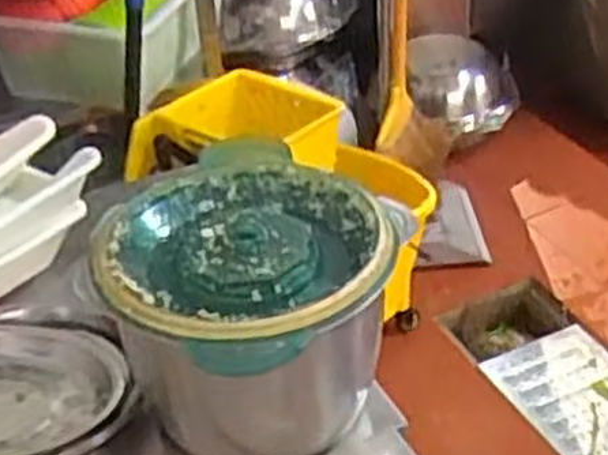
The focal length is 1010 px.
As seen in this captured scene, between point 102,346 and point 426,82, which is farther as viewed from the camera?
point 426,82

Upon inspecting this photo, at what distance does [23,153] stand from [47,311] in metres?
0.136

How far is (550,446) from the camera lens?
68.00 inches

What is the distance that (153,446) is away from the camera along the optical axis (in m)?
0.693

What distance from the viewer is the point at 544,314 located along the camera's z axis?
2072 mm

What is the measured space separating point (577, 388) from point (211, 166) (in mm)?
1305

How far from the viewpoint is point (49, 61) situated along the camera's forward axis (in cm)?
187.4

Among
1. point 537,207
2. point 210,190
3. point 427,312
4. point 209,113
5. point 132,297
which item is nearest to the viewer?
point 132,297

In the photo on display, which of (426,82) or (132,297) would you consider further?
(426,82)

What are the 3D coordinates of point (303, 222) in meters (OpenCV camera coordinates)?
(0.000, -0.003, 0.680)

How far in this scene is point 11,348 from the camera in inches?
30.03

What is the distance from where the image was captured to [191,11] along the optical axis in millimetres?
2016

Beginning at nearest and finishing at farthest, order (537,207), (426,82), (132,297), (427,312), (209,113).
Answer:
(132,297) → (209,113) → (427,312) → (537,207) → (426,82)

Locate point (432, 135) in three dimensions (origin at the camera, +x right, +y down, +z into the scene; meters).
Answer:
(0.323, -0.230, 2.501)

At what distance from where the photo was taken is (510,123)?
2614 mm

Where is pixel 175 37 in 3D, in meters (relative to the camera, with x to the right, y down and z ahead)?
(-0.252, -0.377, 2.034)

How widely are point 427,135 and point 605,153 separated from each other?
1.704ft

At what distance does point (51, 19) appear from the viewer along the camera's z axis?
1.843m

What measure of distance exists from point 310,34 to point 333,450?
2.016 meters

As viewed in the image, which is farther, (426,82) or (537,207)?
(426,82)

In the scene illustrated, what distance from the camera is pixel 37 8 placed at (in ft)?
6.041

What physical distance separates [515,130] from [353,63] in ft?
1.513

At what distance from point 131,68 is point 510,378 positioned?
88.2 centimetres
